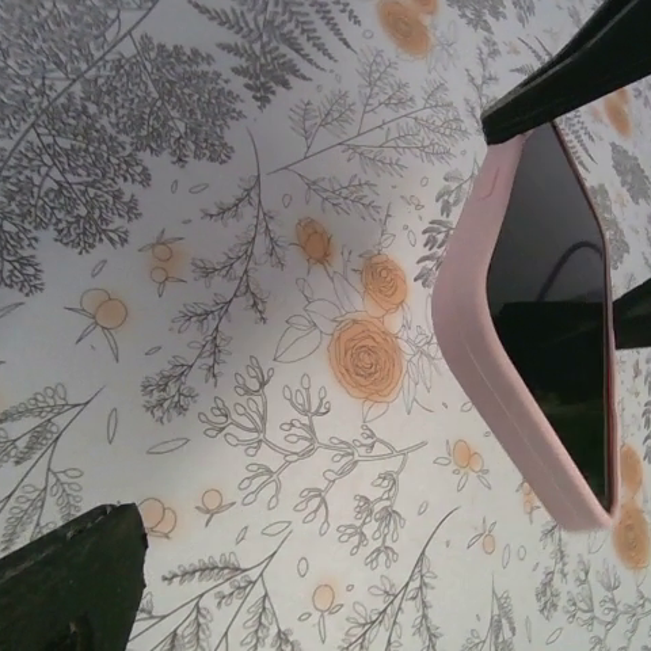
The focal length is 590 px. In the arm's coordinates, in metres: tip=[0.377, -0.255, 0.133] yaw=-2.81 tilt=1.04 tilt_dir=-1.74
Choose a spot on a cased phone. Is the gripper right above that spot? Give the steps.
Cased phone: at (506, 353)
Where the gripper would land: (173, 559)
Gap right in the image ≈ 0.013 m
Gap up in the image ≈ 0.031 m
Image right, in the arm's axes = (cos(yaw), sin(yaw)) = (cos(-2.81), sin(-2.81)) = (-0.946, -0.326)
Image up, in the arm's axes = (-sin(yaw), cos(yaw)) = (0.326, -0.946)
Move = gap right * image right + gap up * image up = 0.013 * (-0.946, -0.326) + 0.031 * (0.326, -0.946) = (-0.002, -0.034) m
Target = tip + move = (0.377, -0.255) + (-0.002, -0.034) = (0.375, -0.289) m
Length of the move = sqrt((-0.002)^2 + (-0.034)^2) = 0.034 m
Lined up (within 0.02 m)? 0.034 >= 0.02, so no
